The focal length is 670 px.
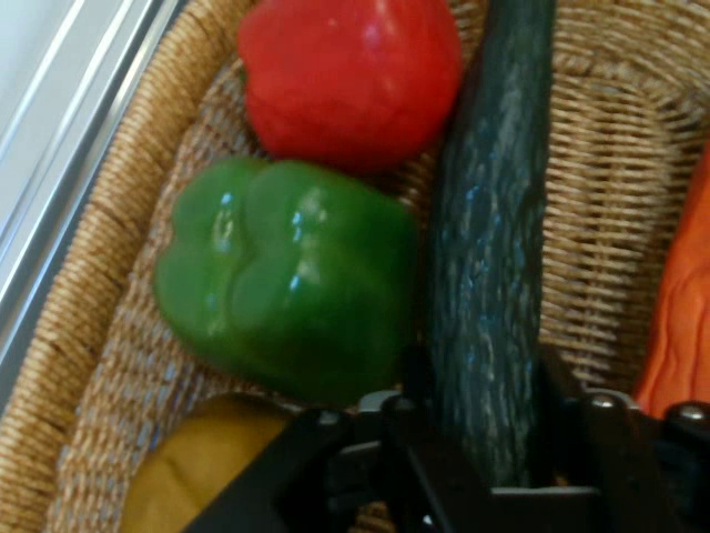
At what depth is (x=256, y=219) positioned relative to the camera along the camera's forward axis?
0.18 metres

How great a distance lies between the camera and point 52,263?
12.84 inches

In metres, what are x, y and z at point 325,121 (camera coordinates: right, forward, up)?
(-0.009, 0.204, 0.044)

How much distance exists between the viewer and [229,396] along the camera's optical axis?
21.7 cm

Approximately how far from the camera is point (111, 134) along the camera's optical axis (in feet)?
1.11

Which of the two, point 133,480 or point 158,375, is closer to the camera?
point 133,480

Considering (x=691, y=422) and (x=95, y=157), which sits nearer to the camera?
(x=691, y=422)

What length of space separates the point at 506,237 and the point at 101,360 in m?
0.14

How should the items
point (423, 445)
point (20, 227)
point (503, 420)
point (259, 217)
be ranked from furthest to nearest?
point (20, 227) > point (259, 217) > point (503, 420) > point (423, 445)

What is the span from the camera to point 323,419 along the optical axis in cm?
13.4

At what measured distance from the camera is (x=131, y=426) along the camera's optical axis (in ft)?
0.74

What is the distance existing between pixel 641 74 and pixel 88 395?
227 millimetres

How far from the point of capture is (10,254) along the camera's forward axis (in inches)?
12.65

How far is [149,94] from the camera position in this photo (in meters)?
0.22

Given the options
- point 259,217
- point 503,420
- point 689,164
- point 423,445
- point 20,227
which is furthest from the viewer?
point 20,227

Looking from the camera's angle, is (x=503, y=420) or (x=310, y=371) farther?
(x=310, y=371)

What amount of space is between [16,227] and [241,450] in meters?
0.20

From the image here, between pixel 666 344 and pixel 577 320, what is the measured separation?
0.04m

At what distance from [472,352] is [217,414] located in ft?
0.29

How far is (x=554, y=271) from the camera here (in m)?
0.24

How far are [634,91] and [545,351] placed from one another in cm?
14.1

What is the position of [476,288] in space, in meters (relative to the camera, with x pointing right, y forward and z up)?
(0.028, 0.157, -0.005)

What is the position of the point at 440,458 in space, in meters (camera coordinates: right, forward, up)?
(0.014, 0.111, -0.032)
